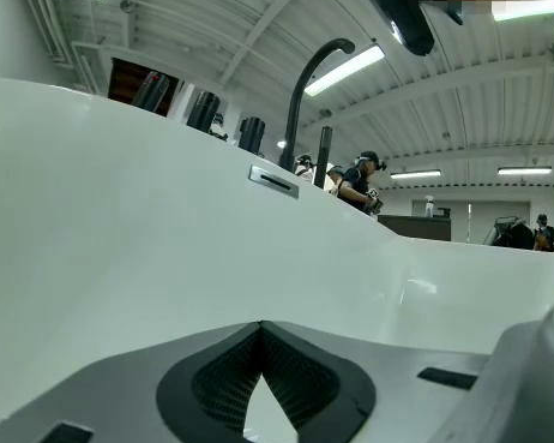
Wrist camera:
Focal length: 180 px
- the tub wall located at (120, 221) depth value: 179 mm.
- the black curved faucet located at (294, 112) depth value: 388 mm.
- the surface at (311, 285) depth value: 366 mm.
